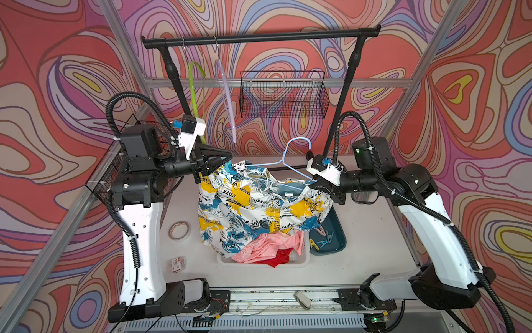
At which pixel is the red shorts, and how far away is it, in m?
(283, 256), 0.774 m
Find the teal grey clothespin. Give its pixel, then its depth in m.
(329, 237), 0.890 m
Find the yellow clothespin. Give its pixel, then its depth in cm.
(312, 244), 87.1 cm
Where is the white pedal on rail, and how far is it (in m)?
(305, 302), 0.718 m
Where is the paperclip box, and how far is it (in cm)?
(178, 263), 81.4 cm
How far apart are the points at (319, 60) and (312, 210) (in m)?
0.64
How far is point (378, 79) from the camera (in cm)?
92.0
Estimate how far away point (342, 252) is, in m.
0.84
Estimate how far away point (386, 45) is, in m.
0.81
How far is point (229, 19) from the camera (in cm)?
75.8
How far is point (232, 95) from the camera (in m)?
0.97
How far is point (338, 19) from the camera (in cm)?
76.1
